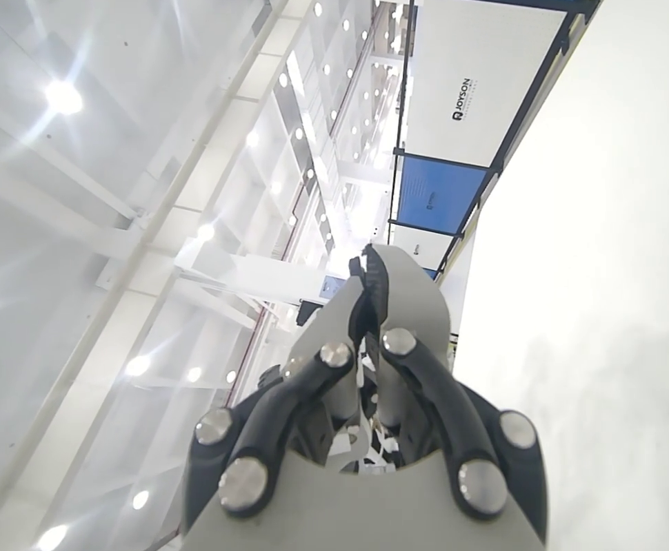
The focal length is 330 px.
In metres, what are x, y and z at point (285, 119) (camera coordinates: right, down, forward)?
(-1.120, -3.968, 8.052)

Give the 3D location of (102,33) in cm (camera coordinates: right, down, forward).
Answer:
(-352.4, -375.5, 523.0)

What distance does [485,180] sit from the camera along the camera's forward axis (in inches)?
115.10

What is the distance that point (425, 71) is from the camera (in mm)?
2237

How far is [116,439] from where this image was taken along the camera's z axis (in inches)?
233.33

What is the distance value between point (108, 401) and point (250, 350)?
2.981 meters

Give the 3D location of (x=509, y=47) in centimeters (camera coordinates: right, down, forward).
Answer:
(118.6, -153.2, 192.8)

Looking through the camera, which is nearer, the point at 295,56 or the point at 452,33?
the point at 452,33

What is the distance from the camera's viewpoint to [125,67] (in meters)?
5.587

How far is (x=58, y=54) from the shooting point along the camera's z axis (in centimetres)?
488.2

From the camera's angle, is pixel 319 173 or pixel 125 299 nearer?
pixel 125 299

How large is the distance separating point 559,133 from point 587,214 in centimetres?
15.6

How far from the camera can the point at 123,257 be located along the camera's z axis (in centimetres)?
588.0

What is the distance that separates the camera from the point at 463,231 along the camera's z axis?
370.6 cm

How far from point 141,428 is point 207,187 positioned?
15.574ft

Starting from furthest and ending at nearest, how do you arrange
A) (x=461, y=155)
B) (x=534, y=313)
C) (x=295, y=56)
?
(x=295, y=56), (x=461, y=155), (x=534, y=313)

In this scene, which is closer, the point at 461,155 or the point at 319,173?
the point at 461,155

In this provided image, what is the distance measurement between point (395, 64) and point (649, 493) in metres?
10.463

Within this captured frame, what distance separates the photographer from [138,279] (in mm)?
5824

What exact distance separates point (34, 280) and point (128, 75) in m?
3.618

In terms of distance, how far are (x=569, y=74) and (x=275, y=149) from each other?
26.835ft

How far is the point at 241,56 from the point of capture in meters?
7.332

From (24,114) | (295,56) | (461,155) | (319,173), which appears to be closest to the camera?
(461,155)
